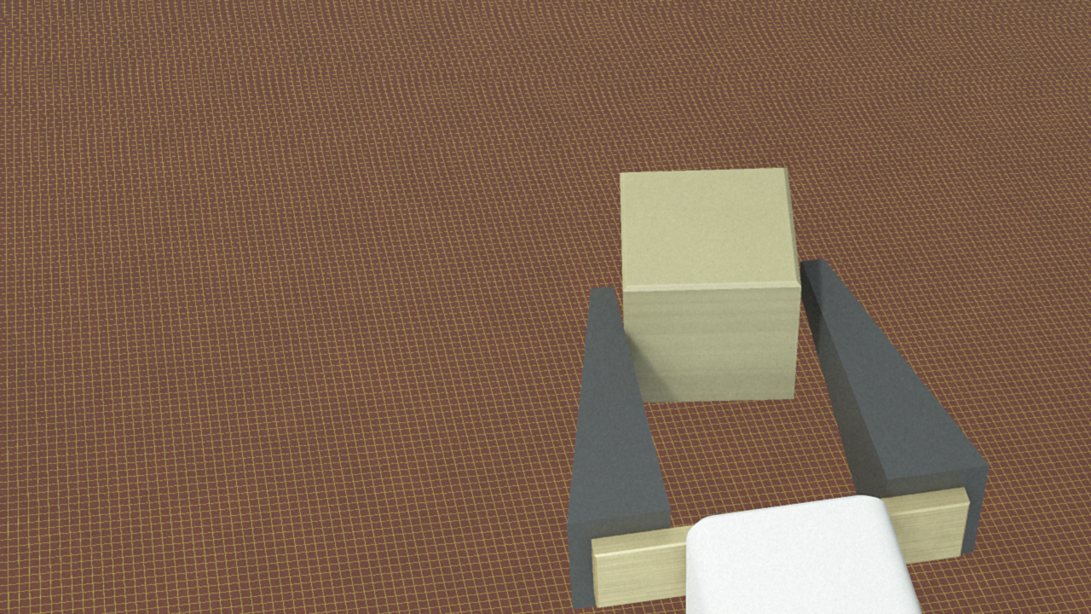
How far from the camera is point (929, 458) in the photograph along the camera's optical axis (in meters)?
0.495

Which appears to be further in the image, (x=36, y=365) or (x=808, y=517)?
(x=36, y=365)

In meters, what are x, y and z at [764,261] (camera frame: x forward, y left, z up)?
(0.538, -0.062, 0.013)

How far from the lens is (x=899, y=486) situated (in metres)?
0.492

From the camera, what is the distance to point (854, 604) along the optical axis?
0.456 m

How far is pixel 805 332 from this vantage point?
200.0 cm

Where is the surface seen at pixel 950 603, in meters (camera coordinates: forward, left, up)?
(1.729, -0.369, -0.270)

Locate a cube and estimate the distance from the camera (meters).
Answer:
[710,284], 0.533 meters

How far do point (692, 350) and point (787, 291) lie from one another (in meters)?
0.036

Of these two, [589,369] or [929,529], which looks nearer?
[929,529]

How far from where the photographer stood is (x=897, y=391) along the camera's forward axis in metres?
0.516

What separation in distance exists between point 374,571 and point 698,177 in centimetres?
119.3

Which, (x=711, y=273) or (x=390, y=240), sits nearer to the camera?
(x=711, y=273)

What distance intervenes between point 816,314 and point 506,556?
3.962 ft

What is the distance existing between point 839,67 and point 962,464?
1.946 m

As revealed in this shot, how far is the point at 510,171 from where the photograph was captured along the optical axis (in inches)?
85.62

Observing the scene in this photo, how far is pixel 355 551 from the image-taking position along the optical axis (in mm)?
1724

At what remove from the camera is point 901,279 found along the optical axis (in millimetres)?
2079
